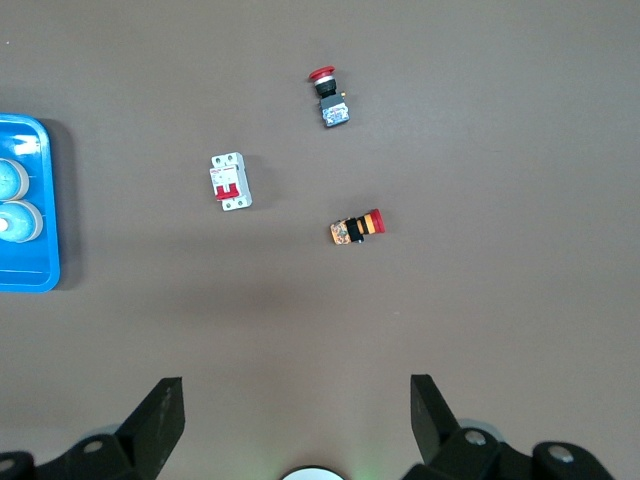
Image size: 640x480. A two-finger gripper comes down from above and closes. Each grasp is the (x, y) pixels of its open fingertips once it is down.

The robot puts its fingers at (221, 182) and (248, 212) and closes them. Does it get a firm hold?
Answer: No

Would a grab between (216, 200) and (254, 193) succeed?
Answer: Yes

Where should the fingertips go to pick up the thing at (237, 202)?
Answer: [[211, 185], [250, 177]]

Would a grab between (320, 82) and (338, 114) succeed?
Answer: No

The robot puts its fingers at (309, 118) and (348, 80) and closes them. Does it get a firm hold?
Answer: Yes

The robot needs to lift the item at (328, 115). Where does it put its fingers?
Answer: [[312, 105], [347, 92]]

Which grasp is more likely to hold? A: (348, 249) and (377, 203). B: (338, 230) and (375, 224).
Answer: A

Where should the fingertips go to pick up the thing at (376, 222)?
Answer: [[350, 210], [362, 244]]

